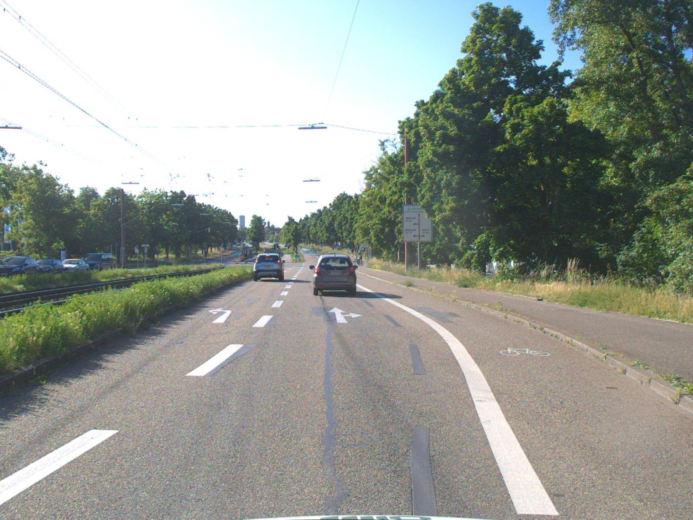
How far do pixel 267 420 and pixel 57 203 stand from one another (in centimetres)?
6750

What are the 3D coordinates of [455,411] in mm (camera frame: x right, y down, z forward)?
(1101, 1460, 7090)

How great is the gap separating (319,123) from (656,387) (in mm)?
32149

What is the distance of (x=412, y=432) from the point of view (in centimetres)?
625

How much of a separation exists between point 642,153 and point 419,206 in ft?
63.8

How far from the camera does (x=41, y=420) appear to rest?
21.8 feet

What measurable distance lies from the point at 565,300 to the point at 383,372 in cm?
1310

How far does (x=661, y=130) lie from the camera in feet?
120

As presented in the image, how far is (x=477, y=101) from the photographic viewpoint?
31.7m

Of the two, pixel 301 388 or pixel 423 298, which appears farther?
pixel 423 298

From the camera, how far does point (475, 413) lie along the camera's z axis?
6986 millimetres

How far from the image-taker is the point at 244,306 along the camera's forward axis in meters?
20.4

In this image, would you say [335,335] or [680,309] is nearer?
[335,335]

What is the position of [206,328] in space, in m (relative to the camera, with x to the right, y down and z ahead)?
(-2.89, 1.36, 14.46)

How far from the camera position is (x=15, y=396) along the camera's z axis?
25.2ft

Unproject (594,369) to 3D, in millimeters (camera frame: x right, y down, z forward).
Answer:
(3387, 1431, 9609)

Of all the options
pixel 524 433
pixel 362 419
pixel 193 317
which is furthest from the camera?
pixel 193 317

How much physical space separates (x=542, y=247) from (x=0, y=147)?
36.8 meters

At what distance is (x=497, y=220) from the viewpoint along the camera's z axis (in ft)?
102

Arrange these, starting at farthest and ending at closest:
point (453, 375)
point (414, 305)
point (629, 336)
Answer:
point (414, 305) > point (629, 336) > point (453, 375)

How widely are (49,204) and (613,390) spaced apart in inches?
2664

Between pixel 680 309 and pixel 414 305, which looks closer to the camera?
pixel 680 309

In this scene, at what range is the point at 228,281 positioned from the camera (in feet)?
108
